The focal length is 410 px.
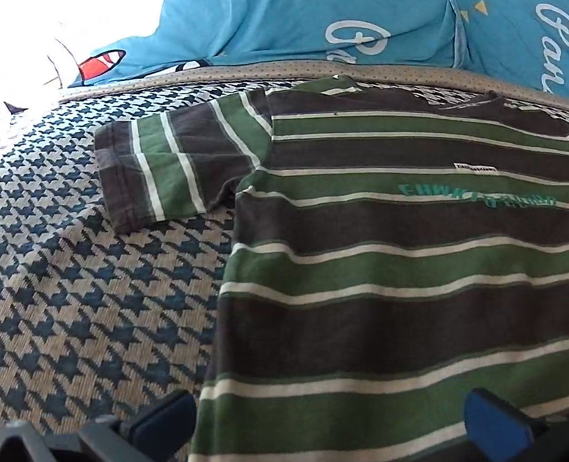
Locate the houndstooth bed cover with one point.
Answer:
(44, 303)

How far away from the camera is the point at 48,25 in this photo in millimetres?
451

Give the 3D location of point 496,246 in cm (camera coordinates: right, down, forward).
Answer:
(13.2, 0.6, 23.6)

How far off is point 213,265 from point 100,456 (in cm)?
16.4

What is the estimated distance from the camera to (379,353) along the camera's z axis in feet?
0.586

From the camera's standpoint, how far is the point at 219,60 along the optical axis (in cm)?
46.8

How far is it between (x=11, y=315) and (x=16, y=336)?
0.057ft

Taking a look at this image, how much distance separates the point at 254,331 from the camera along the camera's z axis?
18.3 cm

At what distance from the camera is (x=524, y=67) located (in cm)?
47.8

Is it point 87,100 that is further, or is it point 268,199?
point 87,100

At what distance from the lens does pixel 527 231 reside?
0.254 m

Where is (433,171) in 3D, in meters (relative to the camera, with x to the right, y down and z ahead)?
(0.114, -0.049, 0.305)

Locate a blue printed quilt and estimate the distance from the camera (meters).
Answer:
(321, 15), 0.467 meters

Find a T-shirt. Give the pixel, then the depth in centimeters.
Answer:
(432, 270), 22.2 centimeters

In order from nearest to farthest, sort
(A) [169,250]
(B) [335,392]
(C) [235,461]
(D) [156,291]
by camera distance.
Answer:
(C) [235,461], (B) [335,392], (D) [156,291], (A) [169,250]

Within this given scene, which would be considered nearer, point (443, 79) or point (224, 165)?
point (224, 165)

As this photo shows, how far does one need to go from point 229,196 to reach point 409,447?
200mm

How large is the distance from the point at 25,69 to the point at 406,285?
1.872ft

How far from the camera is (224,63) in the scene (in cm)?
46.6

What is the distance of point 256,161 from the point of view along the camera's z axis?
0.990 ft
